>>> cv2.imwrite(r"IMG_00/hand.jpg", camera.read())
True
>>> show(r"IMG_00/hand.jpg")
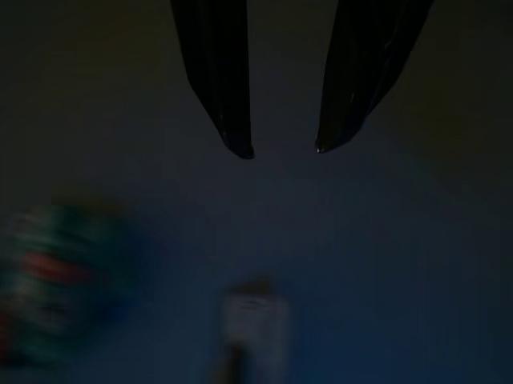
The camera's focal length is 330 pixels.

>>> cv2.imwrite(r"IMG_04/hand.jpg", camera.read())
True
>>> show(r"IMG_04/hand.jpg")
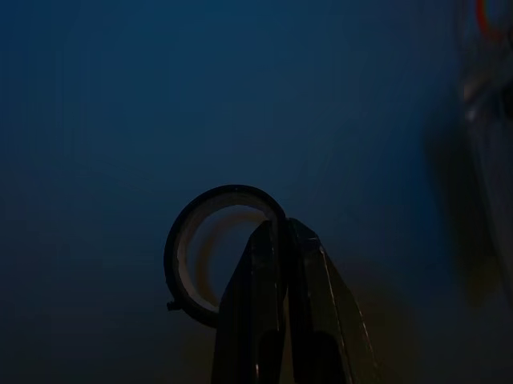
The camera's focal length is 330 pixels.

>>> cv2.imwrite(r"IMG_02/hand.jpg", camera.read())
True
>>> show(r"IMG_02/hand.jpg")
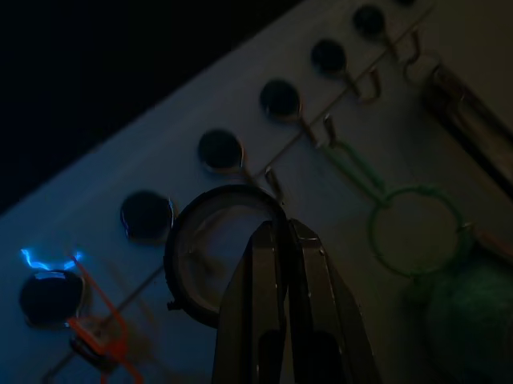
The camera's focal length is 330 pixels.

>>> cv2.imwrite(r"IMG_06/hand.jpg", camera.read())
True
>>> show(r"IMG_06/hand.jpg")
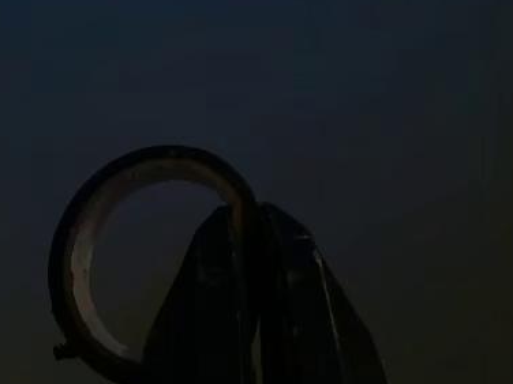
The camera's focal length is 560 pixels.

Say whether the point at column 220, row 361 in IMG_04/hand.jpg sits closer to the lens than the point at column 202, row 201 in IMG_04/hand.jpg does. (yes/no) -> Yes.
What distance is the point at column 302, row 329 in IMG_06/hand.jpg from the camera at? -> The camera's distance to the point at column 302, row 329 in IMG_06/hand.jpg comes out to 7.8 centimeters.
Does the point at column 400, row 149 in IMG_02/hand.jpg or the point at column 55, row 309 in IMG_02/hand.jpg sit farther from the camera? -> Looking at the point at column 400, row 149 in IMG_02/hand.jpg and the point at column 55, row 309 in IMG_02/hand.jpg, the one further back is the point at column 400, row 149 in IMG_02/hand.jpg.
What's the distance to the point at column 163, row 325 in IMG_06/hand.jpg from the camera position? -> The range from the camera to the point at column 163, row 325 in IMG_06/hand.jpg is 8.1 centimeters.
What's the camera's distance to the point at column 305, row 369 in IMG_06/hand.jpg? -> In camera coordinates, the point at column 305, row 369 in IMG_06/hand.jpg has a depth of 7.3 centimeters.
